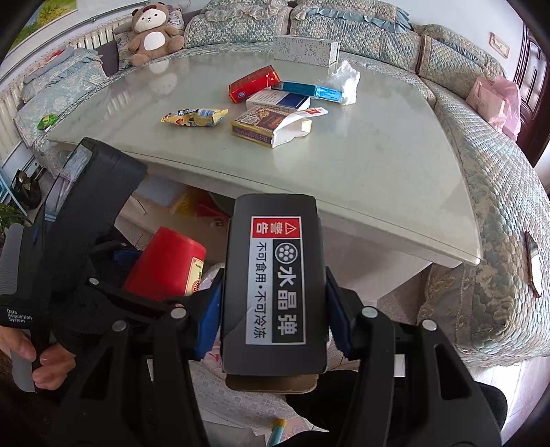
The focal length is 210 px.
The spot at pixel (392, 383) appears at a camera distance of 4.0 centimeters.
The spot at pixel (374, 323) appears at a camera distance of 6.6 centimeters.
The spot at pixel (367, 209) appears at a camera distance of 19.0 centimeters.
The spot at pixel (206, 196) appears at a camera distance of 54.0 centimeters.
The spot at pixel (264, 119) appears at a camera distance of 24.2 centimeters.
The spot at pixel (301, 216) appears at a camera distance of 11.3 centimeters.
